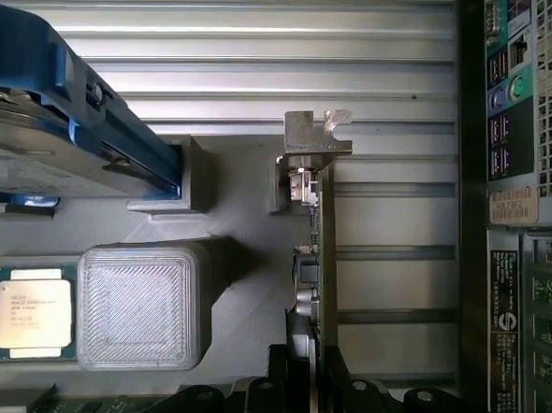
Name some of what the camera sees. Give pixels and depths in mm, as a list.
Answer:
- gpu (318, 267): 144 mm
- ribbed grey block (143, 305): 80 mm

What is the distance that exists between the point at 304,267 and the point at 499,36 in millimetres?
171

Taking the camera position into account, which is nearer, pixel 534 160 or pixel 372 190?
pixel 534 160

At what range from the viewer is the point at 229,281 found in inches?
8.59

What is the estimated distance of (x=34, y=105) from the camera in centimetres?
8.2

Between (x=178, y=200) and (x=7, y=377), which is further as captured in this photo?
(x=7, y=377)

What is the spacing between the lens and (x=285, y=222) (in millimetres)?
222

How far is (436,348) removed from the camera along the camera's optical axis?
22.2 cm

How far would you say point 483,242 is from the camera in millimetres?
210

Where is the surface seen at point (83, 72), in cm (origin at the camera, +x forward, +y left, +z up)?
(9.1, 4.7, 3.3)

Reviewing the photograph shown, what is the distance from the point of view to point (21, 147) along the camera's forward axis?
0.106 metres

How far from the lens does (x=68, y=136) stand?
0.099 meters

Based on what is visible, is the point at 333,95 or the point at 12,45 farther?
the point at 333,95

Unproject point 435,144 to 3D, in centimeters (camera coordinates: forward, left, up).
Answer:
(23.3, -10.1, 3.9)

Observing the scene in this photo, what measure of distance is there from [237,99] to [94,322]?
18.1 centimetres

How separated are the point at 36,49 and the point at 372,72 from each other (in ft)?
0.670

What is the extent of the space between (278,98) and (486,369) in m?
0.203

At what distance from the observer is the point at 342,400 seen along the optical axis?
0.097 metres
